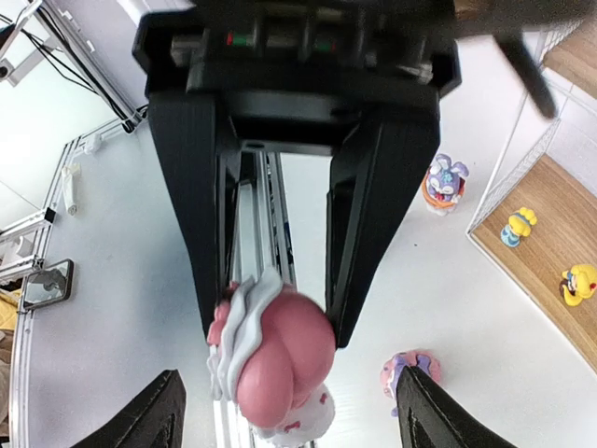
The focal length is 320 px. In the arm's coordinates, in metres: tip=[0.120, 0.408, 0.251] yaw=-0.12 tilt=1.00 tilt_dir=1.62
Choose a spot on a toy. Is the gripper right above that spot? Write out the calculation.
Toy: at (407, 358)
Where the gripper would land: (289, 388)
Offset right in the image ≈ 0.058 m
Offset up in the image ≈ 0.022 m
Image right, in the arm's axes = (cos(yaw), sin(yaw)) = (cos(-0.12), sin(-0.12)) = (0.993, -0.120)
Image up, in the arm's axes = (-sin(yaw), cos(yaw)) = (0.120, 0.993)
Move = offset right · image right + offset up · image up = 0.058 · (0.993, -0.120) + 0.022 · (0.120, 0.993) = (0.060, 0.015) m
Target = tip + move = (0.120, 0.408) + (0.060, 0.015) = (0.180, 0.423) m
Distance to move = √(0.060² + 0.015²) = 0.062 m
Lined up (within 0.02 m)? 0.062 ≥ 0.02, so no
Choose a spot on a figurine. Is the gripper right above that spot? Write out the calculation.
Figurine: at (520, 223)
Where the gripper would land: (289, 388)
Offset right in the image ≈ 0.201 m
Offset up in the image ≈ 0.135 m
Image right, in the arm's axes = (cos(yaw), sin(yaw)) = (cos(-0.12), sin(-0.12)) = (0.993, -0.120)
Image up, in the arm's axes = (-sin(yaw), cos(yaw)) = (0.120, 0.993)
Move = offset right · image right + offset up · image up = 0.201 · (0.993, -0.120) + 0.135 · (0.120, 0.993) = (0.216, 0.110) m
Target = tip + move = (0.120, 0.408) + (0.216, 0.110) = (0.336, 0.518) m
Distance to move = √(0.216² + 0.110²) = 0.242 m
Lined up (within 0.02 m)? 0.242 ≥ 0.02, so no
